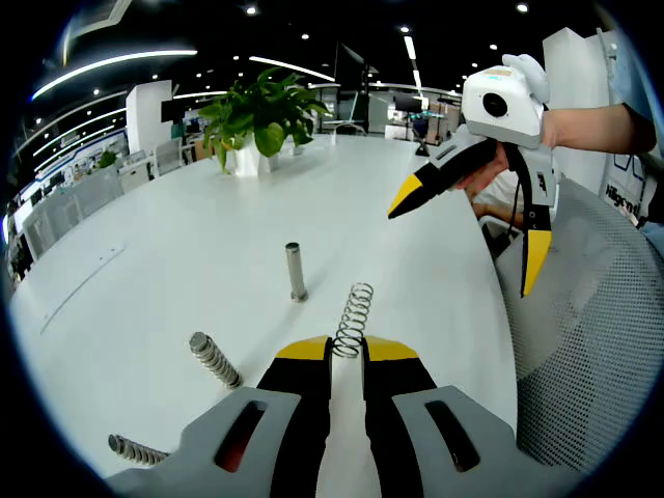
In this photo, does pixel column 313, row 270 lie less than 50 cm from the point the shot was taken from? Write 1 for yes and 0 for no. 1
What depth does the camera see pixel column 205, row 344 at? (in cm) Roughly 9.8 cm.
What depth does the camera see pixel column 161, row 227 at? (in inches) Roughly 12.8 in.
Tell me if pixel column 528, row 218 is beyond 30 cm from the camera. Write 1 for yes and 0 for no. 0
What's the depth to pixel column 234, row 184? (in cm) Roughly 52.4 cm.
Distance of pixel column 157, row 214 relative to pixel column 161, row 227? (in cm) Roughly 10.4 cm.
